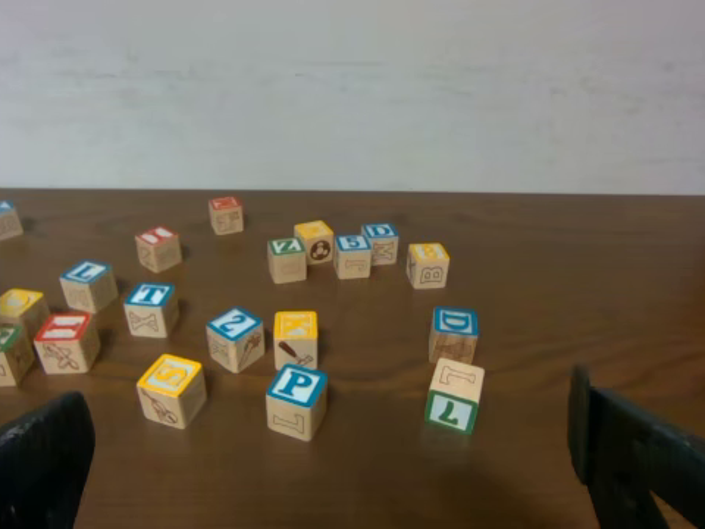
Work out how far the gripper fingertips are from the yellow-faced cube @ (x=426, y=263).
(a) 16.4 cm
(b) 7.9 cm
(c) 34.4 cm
(c) 34.4 cm
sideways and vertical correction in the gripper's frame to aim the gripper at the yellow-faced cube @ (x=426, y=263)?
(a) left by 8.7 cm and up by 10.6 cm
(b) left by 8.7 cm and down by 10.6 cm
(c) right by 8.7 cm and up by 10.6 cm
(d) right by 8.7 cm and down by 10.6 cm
(d) right by 8.7 cm and down by 10.6 cm
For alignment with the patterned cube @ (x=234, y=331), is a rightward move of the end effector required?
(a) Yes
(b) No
(b) No
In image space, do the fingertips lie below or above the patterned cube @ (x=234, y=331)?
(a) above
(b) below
(b) below
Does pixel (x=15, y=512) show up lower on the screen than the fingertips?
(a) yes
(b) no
(a) yes
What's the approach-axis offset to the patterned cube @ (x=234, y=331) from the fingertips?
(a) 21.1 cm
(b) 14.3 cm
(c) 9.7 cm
(a) 21.1 cm
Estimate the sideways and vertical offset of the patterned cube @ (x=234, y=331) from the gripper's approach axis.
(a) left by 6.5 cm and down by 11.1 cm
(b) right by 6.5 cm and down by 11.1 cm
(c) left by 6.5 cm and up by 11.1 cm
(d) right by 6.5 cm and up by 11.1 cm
(a) left by 6.5 cm and down by 11.1 cm
